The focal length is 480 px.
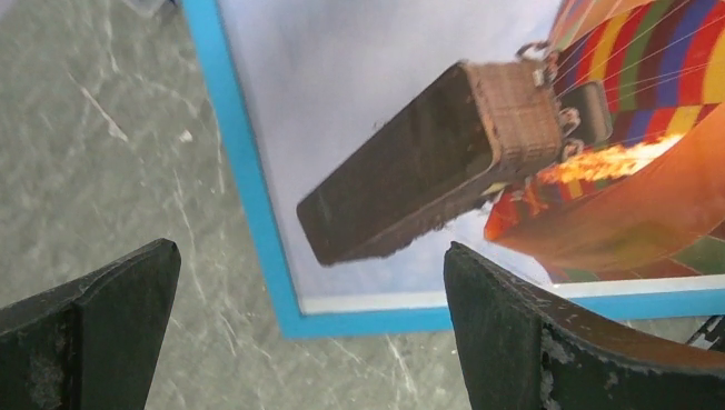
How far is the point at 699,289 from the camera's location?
368 mm

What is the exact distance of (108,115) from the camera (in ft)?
1.547

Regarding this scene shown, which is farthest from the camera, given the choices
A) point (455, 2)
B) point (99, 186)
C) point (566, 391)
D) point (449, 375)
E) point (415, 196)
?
point (99, 186)

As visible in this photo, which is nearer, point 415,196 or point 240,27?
point 240,27

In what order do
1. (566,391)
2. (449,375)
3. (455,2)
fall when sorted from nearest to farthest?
(566,391), (455,2), (449,375)

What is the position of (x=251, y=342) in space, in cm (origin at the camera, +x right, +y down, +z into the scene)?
(-10.1, 12.5, 43.1)

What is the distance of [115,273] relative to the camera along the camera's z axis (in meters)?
0.106

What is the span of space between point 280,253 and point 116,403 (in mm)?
273

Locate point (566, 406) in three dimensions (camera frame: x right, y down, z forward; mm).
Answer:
(31, 31, 76)

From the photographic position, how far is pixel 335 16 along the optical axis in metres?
0.289

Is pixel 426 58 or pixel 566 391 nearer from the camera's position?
pixel 566 391

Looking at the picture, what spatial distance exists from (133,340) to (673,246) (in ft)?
1.195

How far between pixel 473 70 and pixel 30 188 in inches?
17.93

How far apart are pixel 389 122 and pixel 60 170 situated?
365 mm

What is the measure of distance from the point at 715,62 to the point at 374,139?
20.3cm

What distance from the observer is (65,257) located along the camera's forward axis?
46.3 centimetres

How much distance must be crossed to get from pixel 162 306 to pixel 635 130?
0.299m

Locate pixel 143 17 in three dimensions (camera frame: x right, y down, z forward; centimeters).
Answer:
(-22.7, -19.6, 47.8)

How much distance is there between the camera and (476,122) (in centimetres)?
31.3

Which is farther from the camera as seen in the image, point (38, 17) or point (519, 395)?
point (38, 17)

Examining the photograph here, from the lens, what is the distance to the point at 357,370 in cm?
41.8

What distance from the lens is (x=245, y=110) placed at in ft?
1.040

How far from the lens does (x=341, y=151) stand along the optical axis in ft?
1.083
